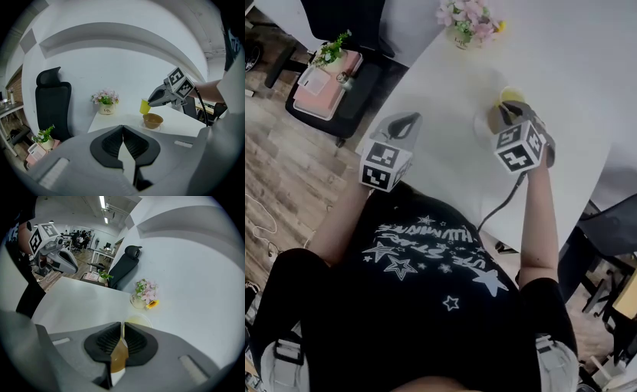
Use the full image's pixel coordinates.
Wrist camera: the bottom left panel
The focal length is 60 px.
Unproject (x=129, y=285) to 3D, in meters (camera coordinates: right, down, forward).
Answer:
(0.076, -0.094, 0.697)

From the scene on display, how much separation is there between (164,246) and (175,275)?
0.29 metres

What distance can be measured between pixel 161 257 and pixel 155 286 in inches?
10.93

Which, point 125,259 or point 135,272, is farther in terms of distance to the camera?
point 125,259

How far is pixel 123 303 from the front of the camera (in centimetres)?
35.3

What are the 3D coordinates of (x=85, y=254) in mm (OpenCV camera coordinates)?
(-2418, -2456, 2908)

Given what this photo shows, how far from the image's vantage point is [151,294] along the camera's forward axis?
0.864ft

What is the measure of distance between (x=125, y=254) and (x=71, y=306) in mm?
899

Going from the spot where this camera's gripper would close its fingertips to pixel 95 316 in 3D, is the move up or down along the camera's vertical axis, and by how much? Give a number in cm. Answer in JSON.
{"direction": "down", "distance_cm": 4.5}

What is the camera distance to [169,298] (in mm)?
270

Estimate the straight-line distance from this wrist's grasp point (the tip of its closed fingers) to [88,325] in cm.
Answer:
15.6

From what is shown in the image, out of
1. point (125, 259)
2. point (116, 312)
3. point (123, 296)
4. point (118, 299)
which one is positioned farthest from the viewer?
point (125, 259)

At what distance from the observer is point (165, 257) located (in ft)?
1.08

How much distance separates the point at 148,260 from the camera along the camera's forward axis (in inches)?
18.95

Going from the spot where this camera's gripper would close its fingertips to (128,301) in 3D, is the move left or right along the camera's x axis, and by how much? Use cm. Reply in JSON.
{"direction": "right", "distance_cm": 4.1}

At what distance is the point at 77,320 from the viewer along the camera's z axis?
6.73 inches

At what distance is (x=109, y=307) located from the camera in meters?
0.28

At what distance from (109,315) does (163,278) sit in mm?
388

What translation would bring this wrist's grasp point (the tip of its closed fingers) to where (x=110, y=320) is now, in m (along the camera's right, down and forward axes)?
(-0.048, 0.069, 0.129)

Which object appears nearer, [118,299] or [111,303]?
[111,303]

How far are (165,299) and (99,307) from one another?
361 mm

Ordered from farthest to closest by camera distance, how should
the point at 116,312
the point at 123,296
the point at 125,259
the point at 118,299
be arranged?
1. the point at 125,259
2. the point at 123,296
3. the point at 118,299
4. the point at 116,312

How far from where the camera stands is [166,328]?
23.9 centimetres

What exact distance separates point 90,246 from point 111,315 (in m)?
5.97

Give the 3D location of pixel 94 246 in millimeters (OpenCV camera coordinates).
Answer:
(-2393, -3949, 3747)

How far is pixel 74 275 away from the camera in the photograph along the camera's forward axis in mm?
1396

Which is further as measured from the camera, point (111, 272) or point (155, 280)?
point (111, 272)
